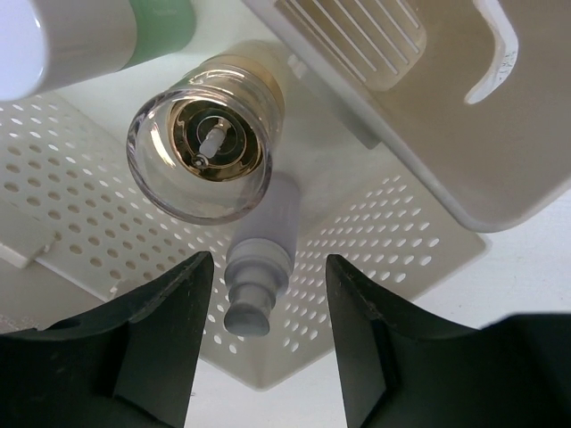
Operator: If the picture loses rows of pixels from its bottom, does the grey-lilac bottle at [268, 241] outlast the gold bottle at [201, 147]?
Robot: No.
Operator: If this photo were printed across a two-page spread, which page would the organizer box at [62, 187] be on, left or right?
Robot: Left.
Operator: Going from the bottom of the image toward the top, which do you get to later: the gold bottle at [201, 147] or the grey-lilac bottle at [268, 241]?
Robot: The gold bottle.
